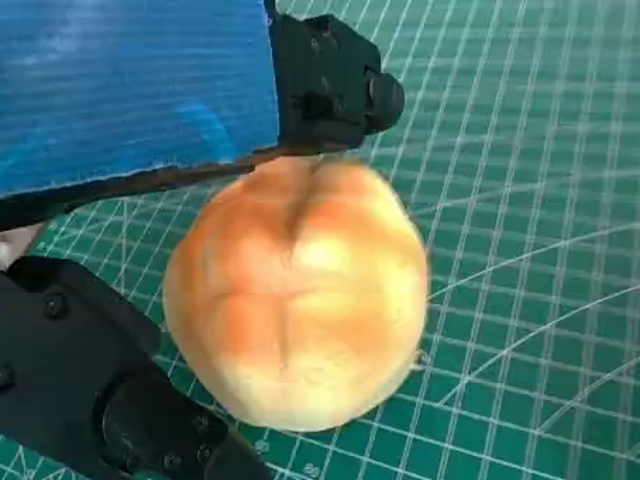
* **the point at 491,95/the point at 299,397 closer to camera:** the point at 299,397
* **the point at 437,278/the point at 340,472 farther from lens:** the point at 437,278
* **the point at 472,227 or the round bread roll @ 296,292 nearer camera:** the round bread roll @ 296,292
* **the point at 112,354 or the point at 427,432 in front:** the point at 112,354
